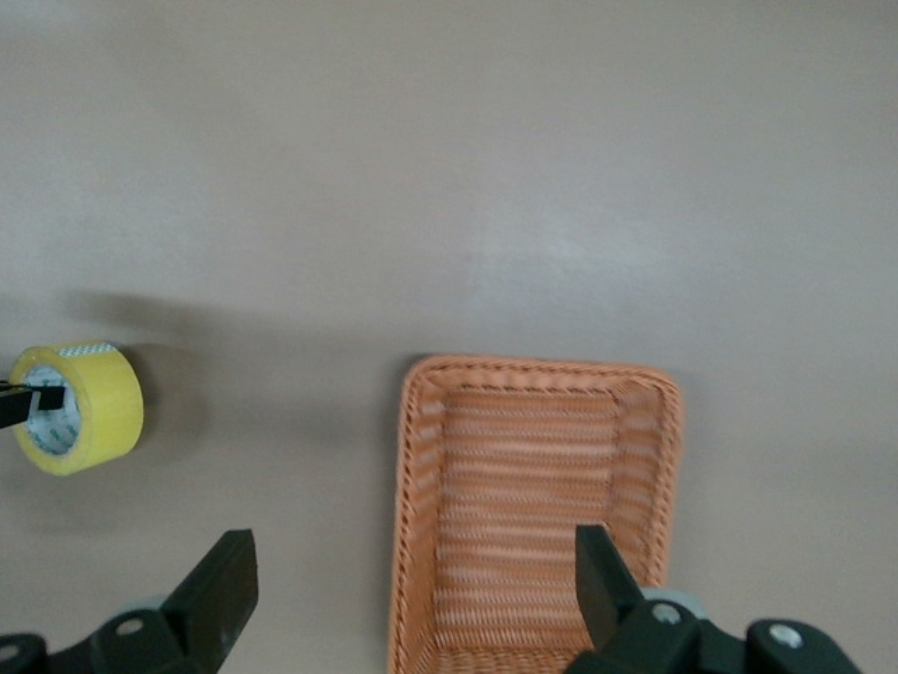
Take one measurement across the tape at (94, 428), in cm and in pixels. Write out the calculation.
Real size: about 10.9 cm
Opposite edges: (72, 344), (82, 467)
Size in the image = sqrt((82 - 72)^2 + (467 - 344)^2) = 123 px
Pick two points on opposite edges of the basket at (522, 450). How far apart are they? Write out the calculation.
Real size: about 24.4 cm
Opposite edges: (397, 513), (670, 526)
Size in the image = sqrt((670 - 397)^2 + (526 - 513)^2) = 273 px
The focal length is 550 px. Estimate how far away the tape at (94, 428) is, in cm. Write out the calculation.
Distance = focal length * real size / size in the image = 550 * 10.9 / 123 = 48.7 cm
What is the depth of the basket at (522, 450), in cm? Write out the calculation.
Distance = focal length * real size / size in the image = 550 * 24.4 / 273 = 49.2 cm
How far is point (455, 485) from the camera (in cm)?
53.7
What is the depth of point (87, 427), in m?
0.46
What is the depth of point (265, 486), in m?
0.54
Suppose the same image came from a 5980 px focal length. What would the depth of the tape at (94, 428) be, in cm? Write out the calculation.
Distance = focal length * real size / size in the image = 5980 * 10.9 / 123 = 529.9 cm
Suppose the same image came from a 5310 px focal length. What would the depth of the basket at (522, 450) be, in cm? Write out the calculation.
Distance = focal length * real size / size in the image = 5310 * 24.4 / 273 = 474.6 cm
